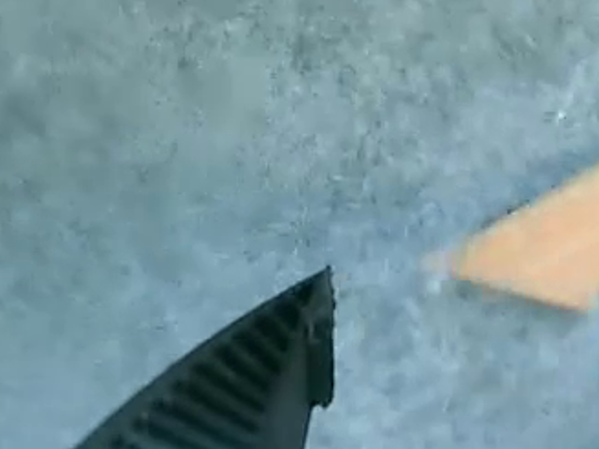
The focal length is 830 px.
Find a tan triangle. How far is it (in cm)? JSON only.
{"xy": [552, 242], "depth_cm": 16.8}
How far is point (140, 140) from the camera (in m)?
0.184
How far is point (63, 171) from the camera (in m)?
0.188
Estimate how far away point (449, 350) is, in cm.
17.5
